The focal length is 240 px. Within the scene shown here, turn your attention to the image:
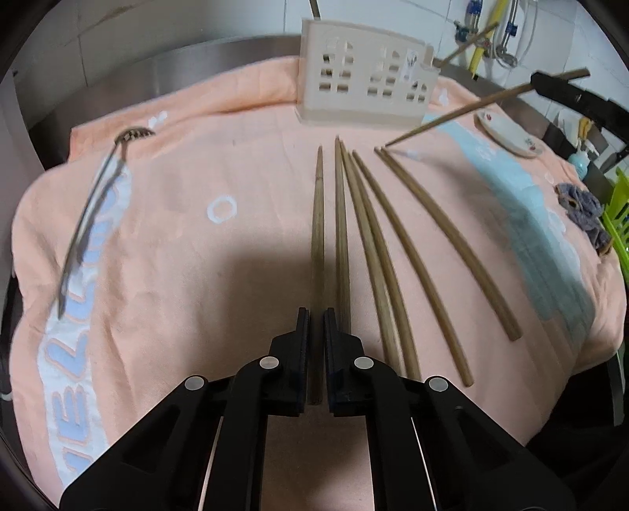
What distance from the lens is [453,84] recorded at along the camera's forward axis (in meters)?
0.372

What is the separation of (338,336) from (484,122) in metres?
0.529

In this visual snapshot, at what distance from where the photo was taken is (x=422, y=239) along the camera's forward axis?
7.18 inches

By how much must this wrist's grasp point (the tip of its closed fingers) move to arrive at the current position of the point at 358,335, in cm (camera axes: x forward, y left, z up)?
(0.3, -2.5, -1.2)

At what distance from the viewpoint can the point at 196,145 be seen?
232mm

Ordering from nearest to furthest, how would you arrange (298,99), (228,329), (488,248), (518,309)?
(228,329), (518,309), (488,248), (298,99)

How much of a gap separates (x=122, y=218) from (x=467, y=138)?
0.510 meters

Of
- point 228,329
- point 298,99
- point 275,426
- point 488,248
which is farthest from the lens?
point 298,99

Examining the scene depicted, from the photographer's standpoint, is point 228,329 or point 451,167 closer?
point 228,329

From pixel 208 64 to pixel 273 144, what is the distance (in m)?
0.184

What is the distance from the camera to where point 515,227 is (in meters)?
0.211

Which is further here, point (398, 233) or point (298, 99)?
point (298, 99)

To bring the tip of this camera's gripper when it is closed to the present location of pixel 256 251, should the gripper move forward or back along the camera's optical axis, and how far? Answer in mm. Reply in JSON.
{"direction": "forward", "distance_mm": 30}

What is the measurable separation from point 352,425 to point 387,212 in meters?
0.159

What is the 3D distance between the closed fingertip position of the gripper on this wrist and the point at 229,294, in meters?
0.055

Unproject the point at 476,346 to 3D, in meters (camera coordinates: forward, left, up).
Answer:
(0.132, -0.110, -0.064)

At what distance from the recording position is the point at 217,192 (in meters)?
0.190

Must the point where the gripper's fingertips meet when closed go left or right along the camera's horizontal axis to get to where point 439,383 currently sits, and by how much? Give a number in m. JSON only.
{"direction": "right", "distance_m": 0.039}

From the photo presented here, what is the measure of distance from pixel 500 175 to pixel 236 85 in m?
0.409

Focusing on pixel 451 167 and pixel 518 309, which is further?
pixel 451 167

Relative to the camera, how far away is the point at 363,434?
3.96 inches

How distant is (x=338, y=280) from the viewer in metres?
0.153

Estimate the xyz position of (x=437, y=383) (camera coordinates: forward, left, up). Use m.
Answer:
(0.061, -0.038, -0.040)

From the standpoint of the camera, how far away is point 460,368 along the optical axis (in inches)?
4.84

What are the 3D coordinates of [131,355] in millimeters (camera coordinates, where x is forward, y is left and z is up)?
(106, 113, -62)

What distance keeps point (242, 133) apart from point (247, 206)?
0.128m

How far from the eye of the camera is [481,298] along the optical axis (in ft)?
0.509
